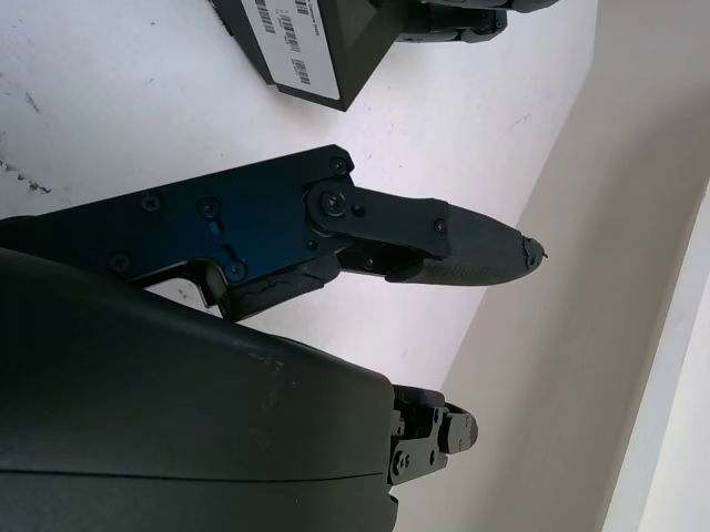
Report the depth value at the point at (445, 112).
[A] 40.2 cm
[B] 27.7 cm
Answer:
A
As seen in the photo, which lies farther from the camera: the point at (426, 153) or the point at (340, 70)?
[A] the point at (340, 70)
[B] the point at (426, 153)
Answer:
B
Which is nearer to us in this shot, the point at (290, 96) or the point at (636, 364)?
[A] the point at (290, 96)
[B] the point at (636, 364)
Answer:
A
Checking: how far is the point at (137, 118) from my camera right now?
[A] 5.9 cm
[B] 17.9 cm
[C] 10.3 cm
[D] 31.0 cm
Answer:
B
